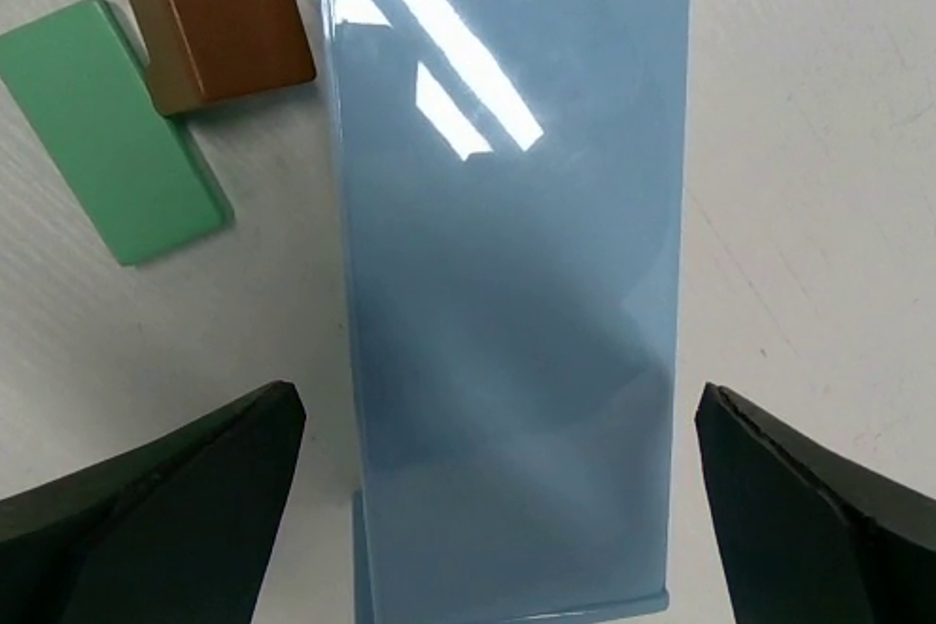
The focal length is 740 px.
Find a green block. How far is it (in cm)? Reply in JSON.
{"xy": [69, 67], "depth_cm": 17.2}
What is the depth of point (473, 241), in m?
0.146
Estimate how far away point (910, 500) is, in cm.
9.0
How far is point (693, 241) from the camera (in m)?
0.235
